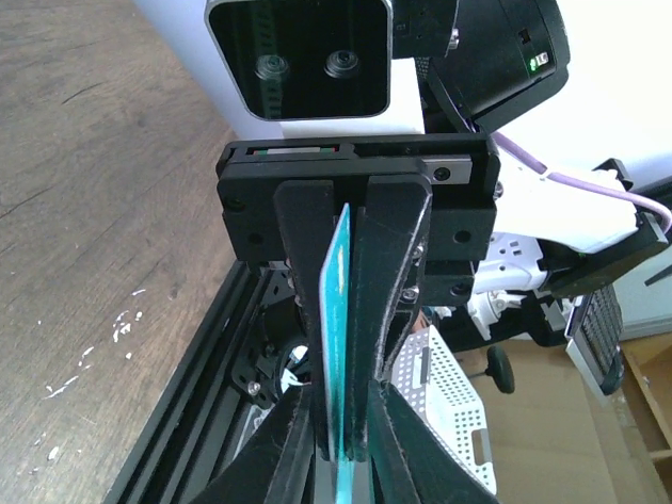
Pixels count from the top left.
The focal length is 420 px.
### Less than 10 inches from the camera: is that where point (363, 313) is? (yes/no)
yes

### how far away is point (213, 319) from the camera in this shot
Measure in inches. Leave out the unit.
18.8

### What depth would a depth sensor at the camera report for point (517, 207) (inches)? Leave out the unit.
12.1

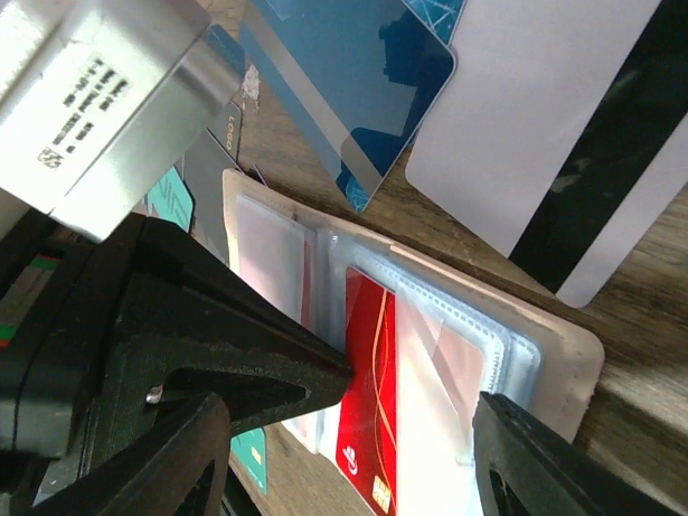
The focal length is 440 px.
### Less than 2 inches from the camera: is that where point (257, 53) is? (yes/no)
no

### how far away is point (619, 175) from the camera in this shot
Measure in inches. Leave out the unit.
3.0

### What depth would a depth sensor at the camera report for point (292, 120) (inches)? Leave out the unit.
5.9

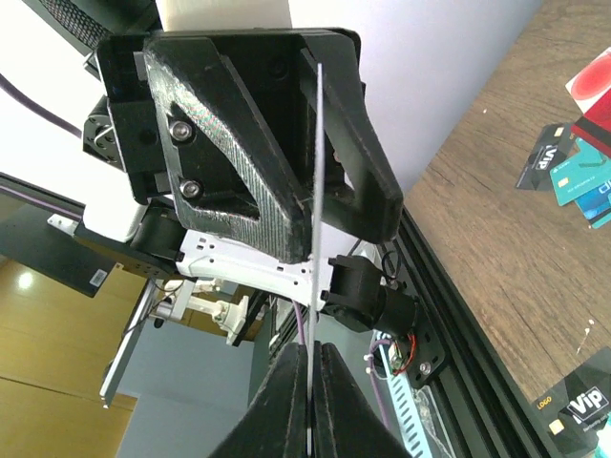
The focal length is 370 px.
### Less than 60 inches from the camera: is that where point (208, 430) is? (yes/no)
no

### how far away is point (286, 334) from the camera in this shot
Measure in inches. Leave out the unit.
40.8

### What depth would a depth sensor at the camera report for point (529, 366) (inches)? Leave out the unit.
13.9

